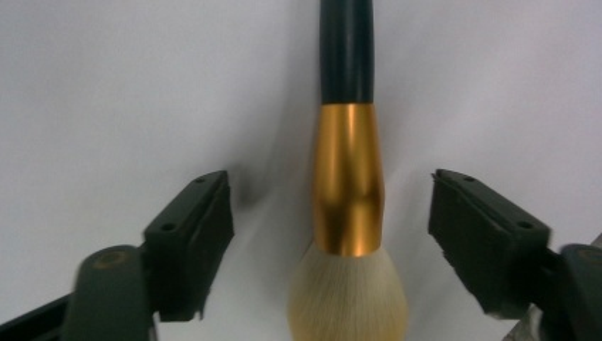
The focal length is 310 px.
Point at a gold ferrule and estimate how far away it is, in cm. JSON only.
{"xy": [348, 168], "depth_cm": 9.8}
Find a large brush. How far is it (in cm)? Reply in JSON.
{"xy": [345, 299], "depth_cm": 8.9}
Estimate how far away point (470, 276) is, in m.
0.078
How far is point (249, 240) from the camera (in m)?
0.124
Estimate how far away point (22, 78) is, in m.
0.099
